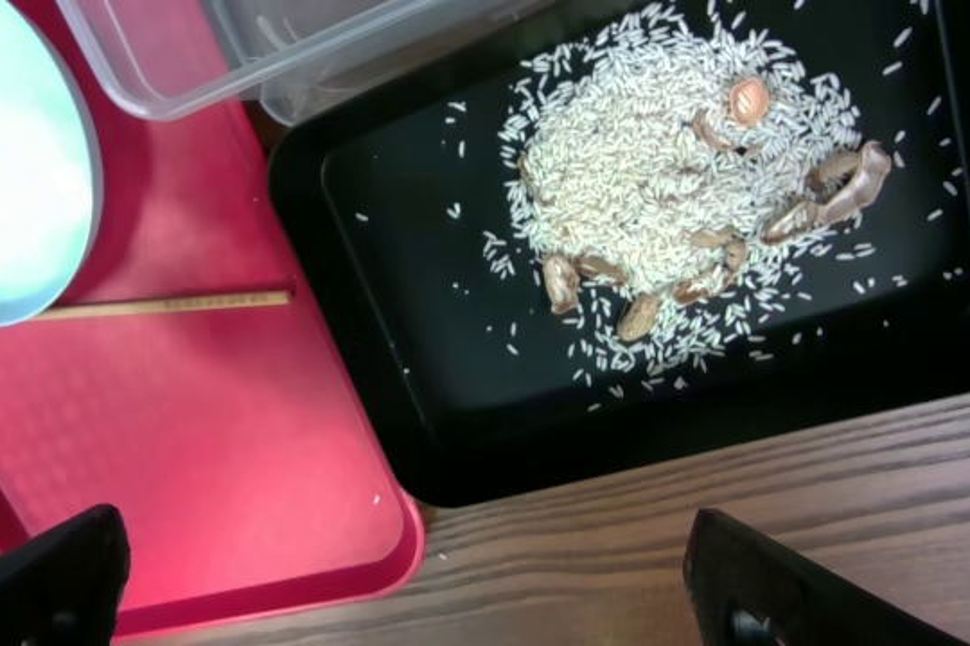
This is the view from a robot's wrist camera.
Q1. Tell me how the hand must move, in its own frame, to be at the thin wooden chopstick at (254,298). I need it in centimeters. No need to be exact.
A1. Measured from the fingertips in the end effector's frame, the thin wooden chopstick at (254,298) lies 8 centimeters to the left, 4 centimeters down and 21 centimeters forward.

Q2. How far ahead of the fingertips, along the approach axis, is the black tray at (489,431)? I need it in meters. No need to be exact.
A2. Roughly 0.18 meters ahead of the tips.

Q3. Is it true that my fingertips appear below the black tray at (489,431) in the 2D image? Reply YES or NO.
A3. YES.

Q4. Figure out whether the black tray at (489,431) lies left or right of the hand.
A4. Looks like right.

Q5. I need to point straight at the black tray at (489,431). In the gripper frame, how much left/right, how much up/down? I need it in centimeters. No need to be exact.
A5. To line the gripper up with the black tray at (489,431) in its own frame, it should move 4 centimeters to the right and 10 centimeters down.

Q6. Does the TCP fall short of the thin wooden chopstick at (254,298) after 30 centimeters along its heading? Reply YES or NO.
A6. NO.

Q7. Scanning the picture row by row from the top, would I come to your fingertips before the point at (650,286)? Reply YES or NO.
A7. NO.

